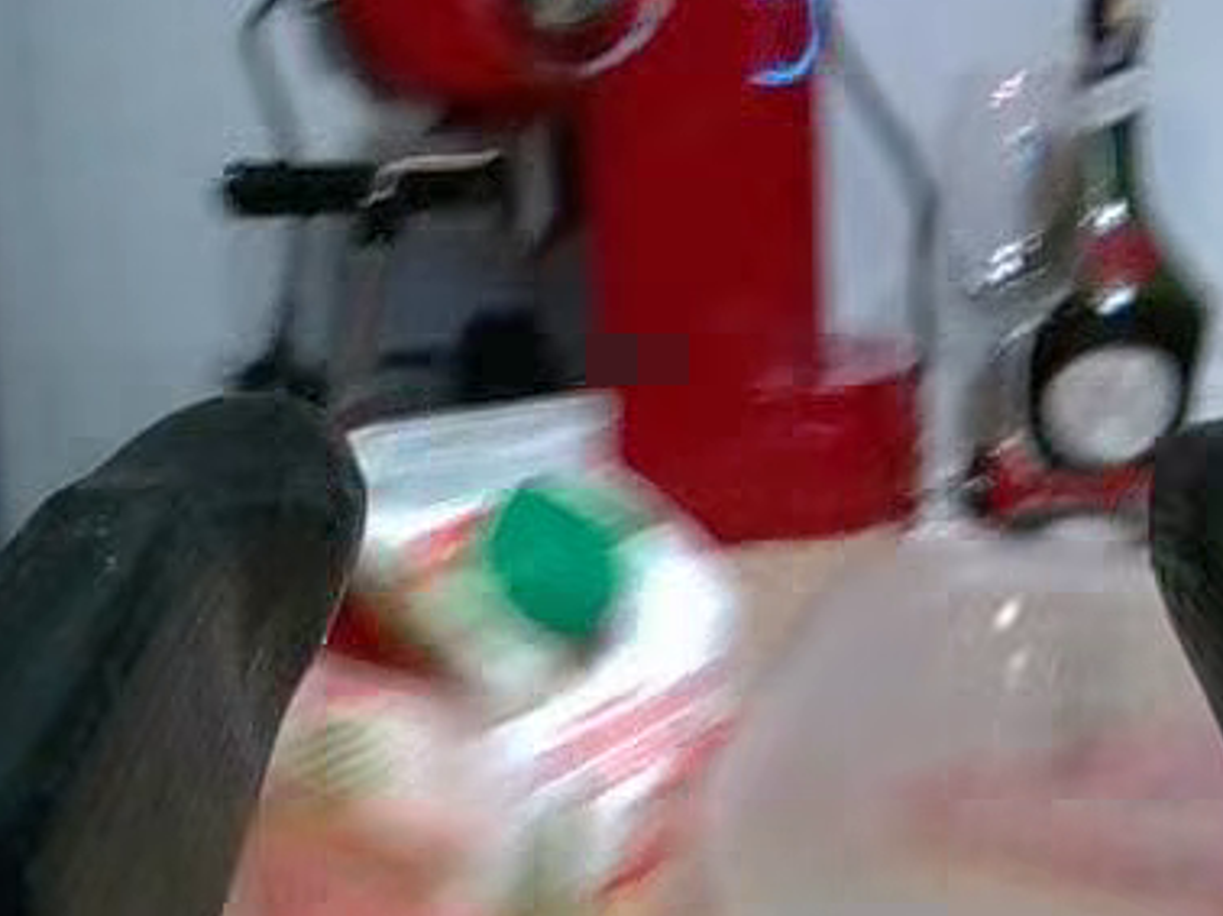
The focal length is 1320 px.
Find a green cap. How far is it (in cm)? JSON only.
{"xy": [554, 542], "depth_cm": 22.0}
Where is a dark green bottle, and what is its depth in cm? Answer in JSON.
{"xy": [1114, 347], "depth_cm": 61.2}
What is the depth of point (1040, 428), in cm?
62.8
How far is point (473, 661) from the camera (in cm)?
19.9
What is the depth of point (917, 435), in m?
0.580
